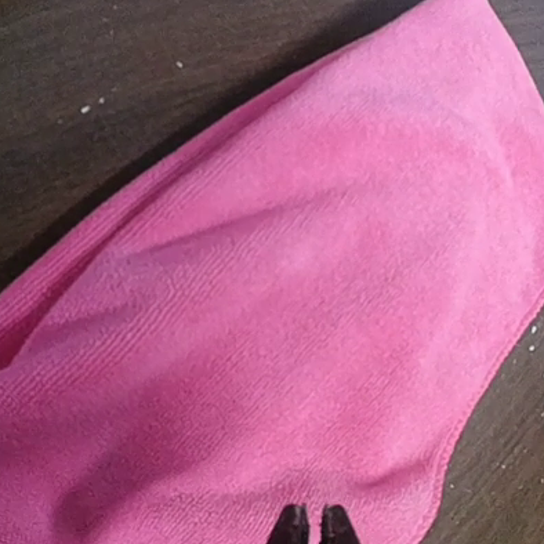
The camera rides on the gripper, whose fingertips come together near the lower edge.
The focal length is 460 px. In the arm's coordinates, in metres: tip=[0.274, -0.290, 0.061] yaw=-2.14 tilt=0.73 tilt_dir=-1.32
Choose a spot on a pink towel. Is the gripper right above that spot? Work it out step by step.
Pink towel: at (279, 325)
Spot straight below the gripper: (247, 478)
Error right in the image ≈ 0.010 m
Error up in the image ≈ 0.044 m
Image right, in the arm's axes = (cos(yaw), sin(yaw)) = (cos(-2.14), sin(-2.14)) = (-0.539, -0.842)
Image up, in the arm's axes = (-sin(yaw), cos(yaw)) = (0.842, -0.539)
Move = error right * image right + error up * image up = 0.010 * (-0.539, -0.842) + 0.044 * (0.842, -0.539) = (0.032, -0.032) m
Target = tip + move = (0.274, -0.290) + (0.032, -0.032) = (0.306, -0.322) m
Distance to move = sqrt(0.032^2 + (-0.032)^2) = 0.045 m
Lined up (within 0.02 m)? 0.045 >= 0.02, so no
